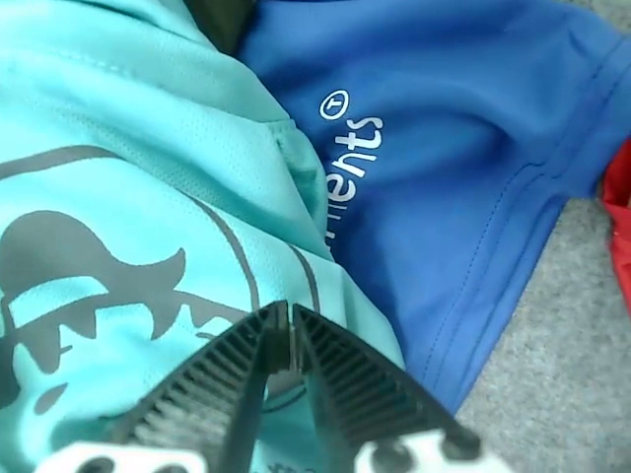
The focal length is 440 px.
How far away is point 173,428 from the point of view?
0.267 ft

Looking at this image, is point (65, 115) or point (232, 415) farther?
point (65, 115)

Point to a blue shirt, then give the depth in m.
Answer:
(444, 128), 0.158 m

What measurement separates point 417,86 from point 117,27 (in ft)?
0.32

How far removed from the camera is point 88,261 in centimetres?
13.2

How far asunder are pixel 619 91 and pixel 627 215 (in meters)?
0.05

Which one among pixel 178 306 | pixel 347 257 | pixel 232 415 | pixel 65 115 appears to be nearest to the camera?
pixel 232 415

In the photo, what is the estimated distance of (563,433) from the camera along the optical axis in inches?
7.78

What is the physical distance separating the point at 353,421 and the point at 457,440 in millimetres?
19

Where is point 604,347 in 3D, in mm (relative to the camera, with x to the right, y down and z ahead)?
(122, 46, 187)

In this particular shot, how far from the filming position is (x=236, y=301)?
13.1cm

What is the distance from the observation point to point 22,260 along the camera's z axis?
133mm

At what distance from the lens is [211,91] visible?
0.415 ft

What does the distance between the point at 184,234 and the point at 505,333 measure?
0.465 ft

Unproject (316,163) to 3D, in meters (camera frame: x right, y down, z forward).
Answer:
(0.001, -0.027, 0.160)

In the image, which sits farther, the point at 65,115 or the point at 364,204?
the point at 364,204

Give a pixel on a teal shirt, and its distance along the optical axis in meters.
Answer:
(119, 168), 0.118 meters

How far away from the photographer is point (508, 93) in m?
0.15

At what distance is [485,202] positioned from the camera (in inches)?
6.84
